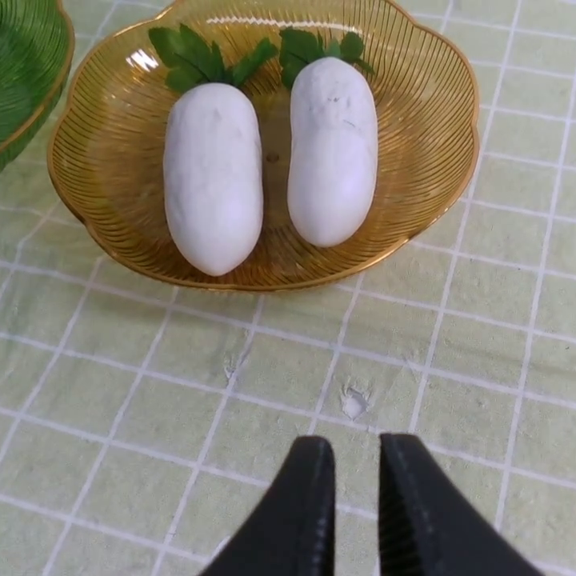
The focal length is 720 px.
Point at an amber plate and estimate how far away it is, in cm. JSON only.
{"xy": [110, 130], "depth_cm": 45.1}
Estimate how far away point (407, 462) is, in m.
0.102
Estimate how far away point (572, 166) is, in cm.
44.2
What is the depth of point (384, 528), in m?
0.106
